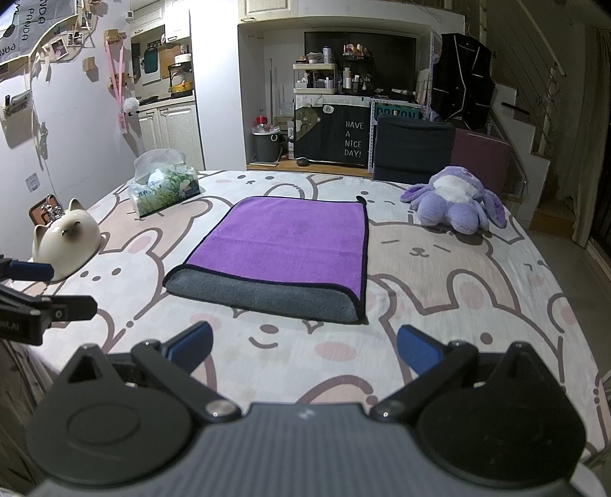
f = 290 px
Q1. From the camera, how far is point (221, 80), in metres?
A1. 1.965

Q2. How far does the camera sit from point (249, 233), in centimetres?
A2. 52.7

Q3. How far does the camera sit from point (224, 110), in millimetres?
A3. 2117

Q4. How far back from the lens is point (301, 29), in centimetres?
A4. 197.0

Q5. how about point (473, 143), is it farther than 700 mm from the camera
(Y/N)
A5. Y

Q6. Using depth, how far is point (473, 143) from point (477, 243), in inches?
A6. 60.1

